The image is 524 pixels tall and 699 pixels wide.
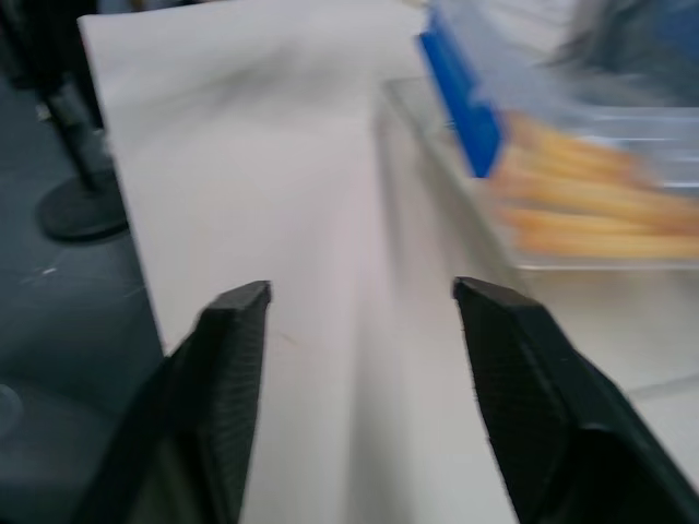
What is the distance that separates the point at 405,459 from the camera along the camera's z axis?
142mm

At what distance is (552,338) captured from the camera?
0.221 ft

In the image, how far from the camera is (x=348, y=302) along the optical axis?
0.194m

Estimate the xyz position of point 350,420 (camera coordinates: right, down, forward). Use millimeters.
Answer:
(2, 57, 153)

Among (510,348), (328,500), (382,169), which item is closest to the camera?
(510,348)

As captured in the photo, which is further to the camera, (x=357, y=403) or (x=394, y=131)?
(x=394, y=131)

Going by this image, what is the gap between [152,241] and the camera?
231mm

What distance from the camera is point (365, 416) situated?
0.154 metres

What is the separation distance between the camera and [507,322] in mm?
73

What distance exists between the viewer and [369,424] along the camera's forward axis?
0.499ft

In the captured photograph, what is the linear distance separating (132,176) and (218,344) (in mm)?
246

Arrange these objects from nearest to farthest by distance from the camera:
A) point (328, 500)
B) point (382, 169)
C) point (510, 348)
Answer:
point (510, 348), point (328, 500), point (382, 169)

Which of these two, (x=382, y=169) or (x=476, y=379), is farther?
(x=382, y=169)

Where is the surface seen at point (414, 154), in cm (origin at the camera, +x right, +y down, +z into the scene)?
(4.6, -6.9, 27.8)

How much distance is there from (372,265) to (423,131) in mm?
124

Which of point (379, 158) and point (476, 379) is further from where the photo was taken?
point (379, 158)

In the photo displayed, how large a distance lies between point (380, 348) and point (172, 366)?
11.8 centimetres

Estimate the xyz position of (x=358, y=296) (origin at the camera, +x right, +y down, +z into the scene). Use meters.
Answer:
(0.007, 0.016, 0.197)

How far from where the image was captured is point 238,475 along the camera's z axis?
7.1 centimetres

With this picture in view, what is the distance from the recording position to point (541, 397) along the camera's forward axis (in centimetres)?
6.1

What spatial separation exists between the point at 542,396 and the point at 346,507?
95mm

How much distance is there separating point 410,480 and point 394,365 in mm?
43
